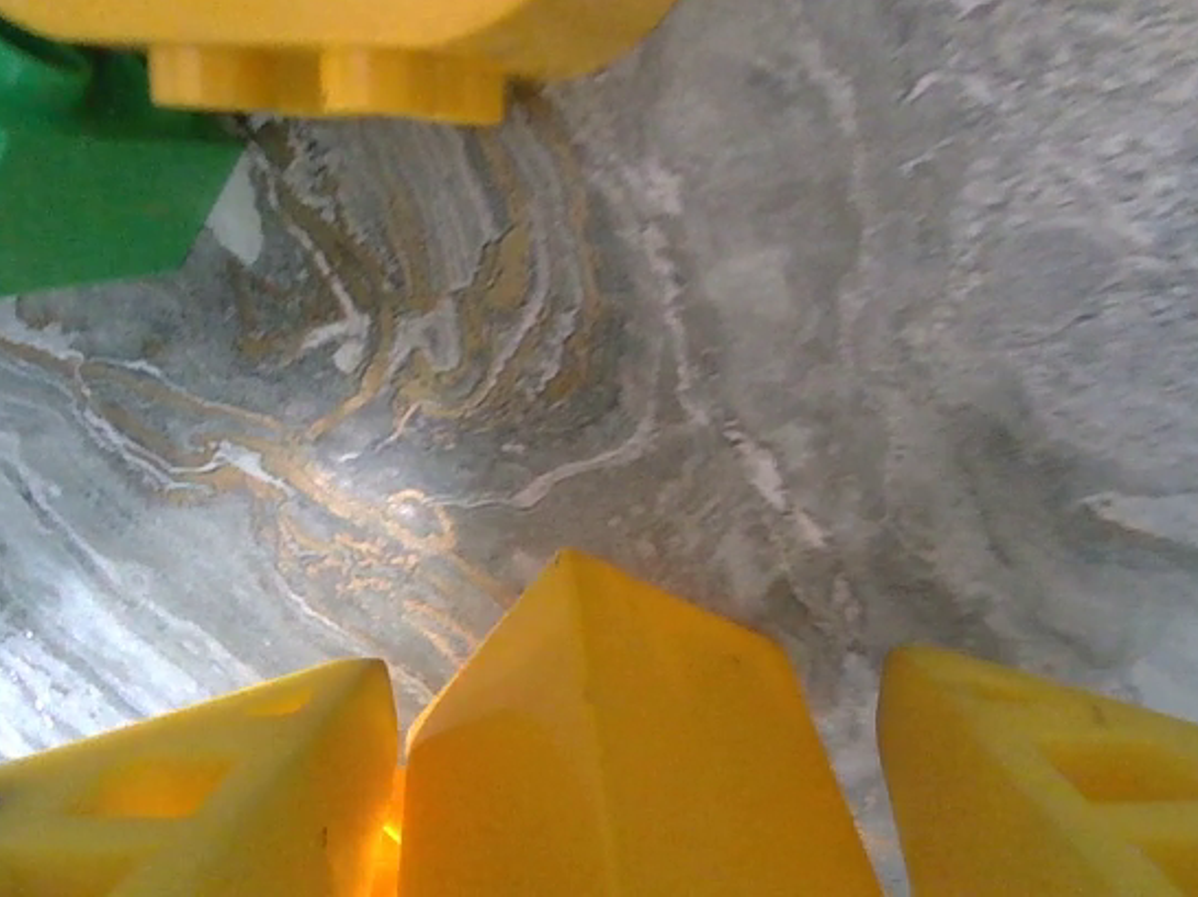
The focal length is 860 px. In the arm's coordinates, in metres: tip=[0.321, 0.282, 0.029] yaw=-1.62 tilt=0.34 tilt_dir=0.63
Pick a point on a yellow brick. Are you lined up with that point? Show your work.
Yellow brick: at (602, 777)
Going straight down, the gripper lands at: (638, 695)
Error right in the picture ≈ 0.004 m
Error up in the picture ≈ 0.008 m (measured in the arm's xy plane; from this camera angle, the point appears below the landing spot)
Picture right, in the arm's axes = (cos(yaw), sin(yaw)) = (cos(-1.62), sin(-1.62)) = (-0.049, -0.999)
Picture up, in the arm's axes = (-sin(yaw), cos(yaw)) = (0.999, -0.049)
Move = error right × picture right + error up × picture up = 0.004 × (-0.049, -0.999) + 0.008 × (0.999, -0.049) = (0.008, -0.004) m
Goal = tip + move = (0.321, 0.282) + (0.008, -0.004) = (0.329, 0.278) m
Length of the move = √(0.008² + (-0.004)²) = 0.009 m
Lined up (within 0.02 m)? 0.009 < 0.02, so yes
